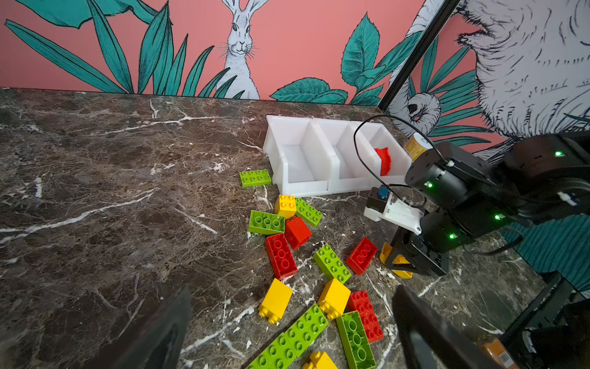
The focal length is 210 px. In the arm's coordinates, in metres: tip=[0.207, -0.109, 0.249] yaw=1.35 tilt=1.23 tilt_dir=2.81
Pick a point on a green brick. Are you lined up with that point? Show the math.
Green brick: pixel (353, 336)
Spot straight below the gripper: (231, 353)
Gap right in the image ~ 0.169 m
Gap up in the image ~ 0.018 m
Image right, in the arm's axes = (cos(yaw), sin(yaw)) = (cos(1.35), sin(1.35)) = (0.219, 0.976)
Image up, in the arm's axes = (-sin(yaw), cos(yaw)) = (-0.976, 0.219)
Move = gap right * image right + gap up * image up = 0.169 * (0.219, 0.976) + 0.018 * (-0.976, 0.219) = (0.019, 0.169) m
New position = tip + move = (0.207, -0.109) + (0.019, 0.169) = (0.226, 0.060) m
Distance to move = sqrt(0.019**2 + 0.169**2) = 0.170 m
Lined up (within 0.02 m)? 0.170 >= 0.02, so no
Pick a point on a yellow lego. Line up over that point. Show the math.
Yellow lego: pixel (273, 306)
Spot straight below the gripper: (231, 353)
Gap right in the image ~ 0.046 m
Gap up in the image ~ 0.045 m
Image right, in the arm's axes = (cos(yaw), sin(yaw)) = (cos(1.35), sin(1.35)) = (0.219, 0.976)
Image up, in the arm's axes = (-sin(yaw), cos(yaw)) = (-0.976, 0.219)
Move = gap right * image right + gap up * image up = 0.046 * (0.219, 0.976) + 0.045 * (-0.976, 0.219) = (-0.034, 0.055) m
New position = tip + move = (0.207, -0.109) + (-0.034, 0.055) = (0.173, -0.054) m
Distance to move = sqrt((-0.034)**2 + 0.055**2) = 0.065 m
Lined up before moving (within 0.02 m)? 0.065 >= 0.02, so no
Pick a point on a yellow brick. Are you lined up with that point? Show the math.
Yellow brick: pixel (285, 208)
Spot straight below the gripper: (231, 353)
Gap right in the image ~ 0.061 m
Gap up in the image ~ 0.194 m
Image right, in the arm's axes = (cos(yaw), sin(yaw)) = (cos(1.35), sin(1.35)) = (0.219, 0.976)
Image up, in the arm's axes = (-sin(yaw), cos(yaw)) = (-0.976, 0.219)
Move = gap right * image right + gap up * image up = 0.061 * (0.219, 0.976) + 0.194 * (-0.976, 0.219) = (-0.176, 0.102) m
New position = tip + move = (0.207, -0.109) + (-0.176, 0.102) = (0.031, -0.007) m
Distance to move = sqrt((-0.176)**2 + 0.102**2) = 0.203 m
Lined up (within 0.02 m)? 0.203 >= 0.02, so no
